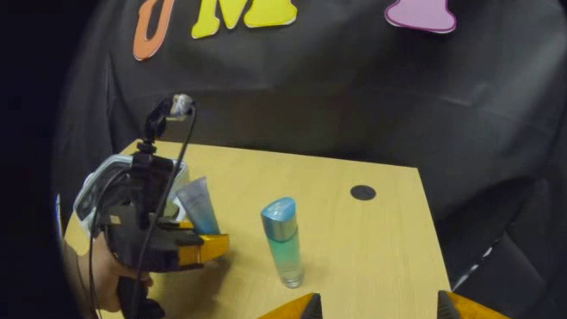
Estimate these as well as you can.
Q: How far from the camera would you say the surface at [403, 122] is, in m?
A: Roughly 0.618 meters from the viewpoint.
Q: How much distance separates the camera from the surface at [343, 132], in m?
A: About 0.683 meters from the camera.
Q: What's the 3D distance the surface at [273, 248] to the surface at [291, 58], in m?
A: Roughly 0.507 meters.
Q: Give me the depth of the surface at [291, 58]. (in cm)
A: Roughly 63.0 centimeters from the viewpoint.
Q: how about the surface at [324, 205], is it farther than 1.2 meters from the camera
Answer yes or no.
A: No.
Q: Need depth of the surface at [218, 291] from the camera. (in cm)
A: Roughly 35.1 centimeters from the viewpoint.
